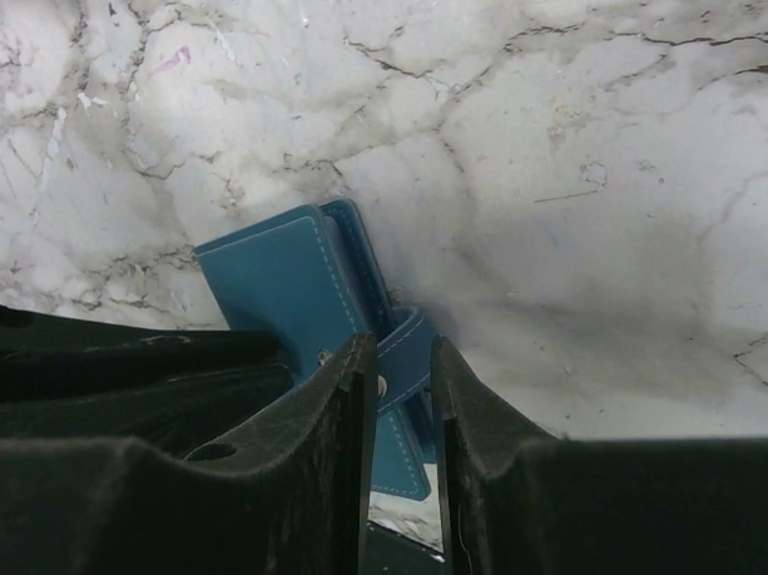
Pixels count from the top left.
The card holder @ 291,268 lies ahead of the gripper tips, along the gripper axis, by 3.6 cm.
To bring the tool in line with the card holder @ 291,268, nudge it left.
